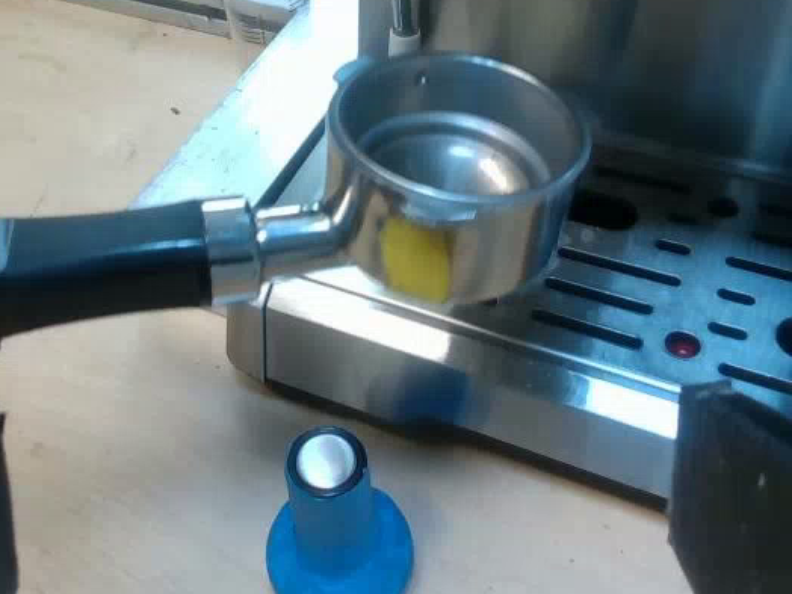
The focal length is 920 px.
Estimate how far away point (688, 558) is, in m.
0.103
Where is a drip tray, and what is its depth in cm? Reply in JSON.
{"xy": [662, 297], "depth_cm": 32.0}
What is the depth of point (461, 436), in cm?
35.3
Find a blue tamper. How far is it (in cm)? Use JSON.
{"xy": [340, 538], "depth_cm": 28.5}
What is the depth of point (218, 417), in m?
0.369
